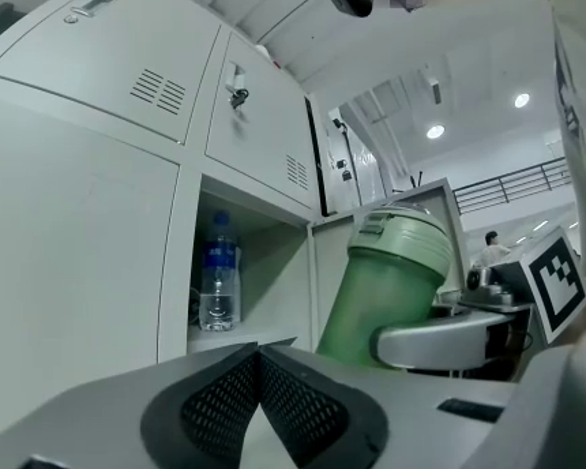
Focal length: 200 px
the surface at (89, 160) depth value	0.128 m
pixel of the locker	(83, 231)
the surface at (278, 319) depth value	0.433 m
